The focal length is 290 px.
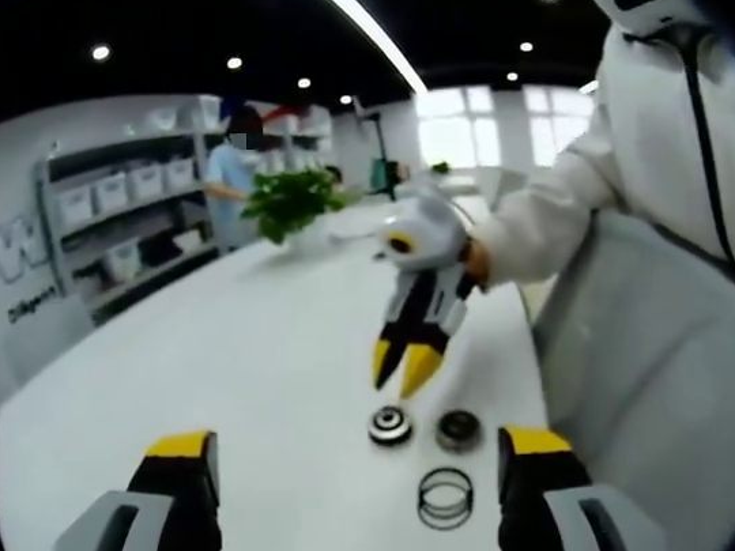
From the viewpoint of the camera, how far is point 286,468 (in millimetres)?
216

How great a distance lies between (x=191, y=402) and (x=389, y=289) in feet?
1.36

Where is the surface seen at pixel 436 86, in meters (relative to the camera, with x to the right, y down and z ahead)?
(1.250, -3.379, 4.247)

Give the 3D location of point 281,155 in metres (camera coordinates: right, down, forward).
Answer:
(-1.144, -1.643, 3.564)

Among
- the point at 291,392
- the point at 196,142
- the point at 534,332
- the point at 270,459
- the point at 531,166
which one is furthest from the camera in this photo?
the point at 531,166

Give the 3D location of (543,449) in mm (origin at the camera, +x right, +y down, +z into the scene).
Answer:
(66, 61, 77)

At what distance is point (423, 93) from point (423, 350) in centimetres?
541.0

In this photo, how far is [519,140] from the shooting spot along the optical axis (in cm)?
405.6

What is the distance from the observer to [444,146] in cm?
454.0

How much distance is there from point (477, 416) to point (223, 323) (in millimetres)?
518

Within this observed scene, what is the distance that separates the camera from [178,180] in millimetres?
1932

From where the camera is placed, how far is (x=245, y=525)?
154 millimetres

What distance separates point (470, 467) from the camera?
0.19 m

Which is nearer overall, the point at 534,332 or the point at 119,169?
the point at 534,332

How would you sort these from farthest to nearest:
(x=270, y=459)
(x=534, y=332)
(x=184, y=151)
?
(x=184, y=151) → (x=534, y=332) → (x=270, y=459)

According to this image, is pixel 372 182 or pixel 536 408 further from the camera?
pixel 372 182

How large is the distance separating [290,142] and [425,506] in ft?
13.01

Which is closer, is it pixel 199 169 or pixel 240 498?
pixel 240 498

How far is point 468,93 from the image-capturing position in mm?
4114

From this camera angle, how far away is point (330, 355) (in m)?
0.39

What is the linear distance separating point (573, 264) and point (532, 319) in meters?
0.11

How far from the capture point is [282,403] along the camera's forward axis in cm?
30.6

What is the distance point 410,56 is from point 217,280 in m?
4.57
